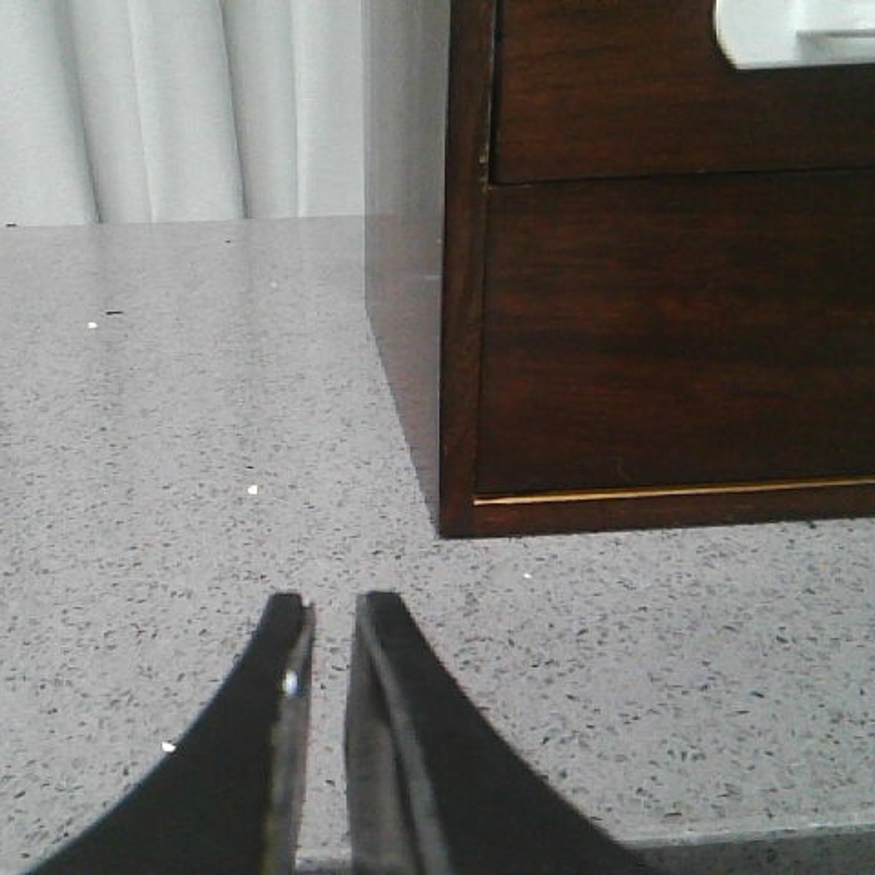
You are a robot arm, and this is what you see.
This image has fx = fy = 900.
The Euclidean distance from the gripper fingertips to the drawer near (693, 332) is 19.5cm.
